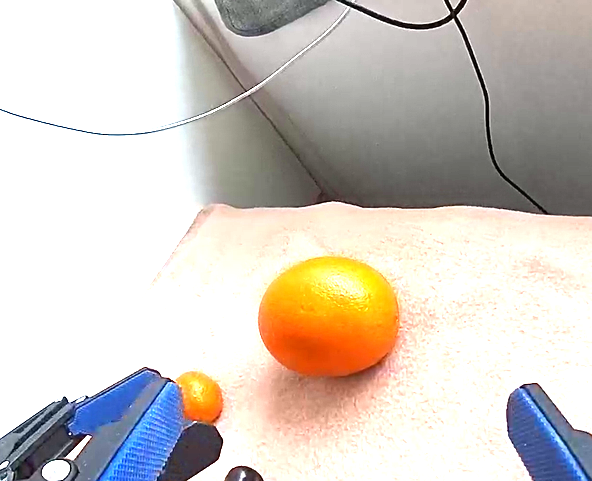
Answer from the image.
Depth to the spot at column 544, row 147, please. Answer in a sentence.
From where the picture was taken, the spot at column 544, row 147 is about 30.6 centimetres away.

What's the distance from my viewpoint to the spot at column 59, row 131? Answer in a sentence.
From the lens, the spot at column 59, row 131 is about 31.8 centimetres away.

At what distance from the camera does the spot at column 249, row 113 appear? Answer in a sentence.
The range from the camera to the spot at column 249, row 113 is 47.7 centimetres.

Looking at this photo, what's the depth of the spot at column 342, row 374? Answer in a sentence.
The distance from the camera to the spot at column 342, row 374 is 20.7 centimetres.

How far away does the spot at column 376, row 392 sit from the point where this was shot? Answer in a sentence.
In camera coordinates, the spot at column 376, row 392 has a depth of 20.2 centimetres.

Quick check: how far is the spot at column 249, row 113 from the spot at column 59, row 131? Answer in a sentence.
Measured point to point, the spot at column 249, row 113 and the spot at column 59, row 131 are 22.8 centimetres apart.

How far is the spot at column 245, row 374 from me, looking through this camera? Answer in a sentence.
The camera is separated from the spot at column 245, row 374 by 26.2 centimetres.

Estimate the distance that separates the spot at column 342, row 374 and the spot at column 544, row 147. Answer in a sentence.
The straight-line distance between the spot at column 342, row 374 and the spot at column 544, row 147 is 26.1 centimetres.

